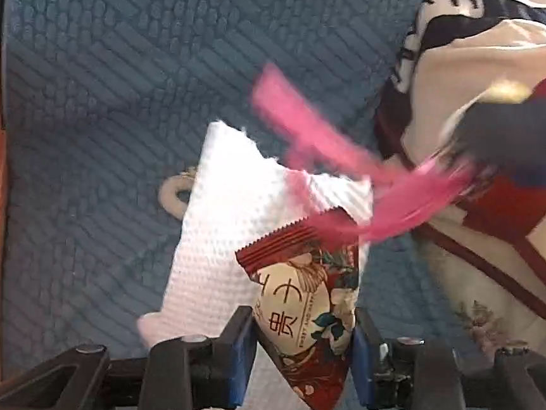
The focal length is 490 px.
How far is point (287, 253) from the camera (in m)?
0.142
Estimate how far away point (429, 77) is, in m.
0.413
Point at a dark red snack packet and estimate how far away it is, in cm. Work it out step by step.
Location: (304, 308)
Opposite edges: (290, 225), (339, 398)
Size in the image = √((339 − 290)² + (398 − 225)²) = 180 px
Physical size ≈ 5.5 cm
Depth = focal length × physical size ÷ size in the image = 490 × 5.5 ÷ 180 = 15.0 cm
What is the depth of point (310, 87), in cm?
43.0
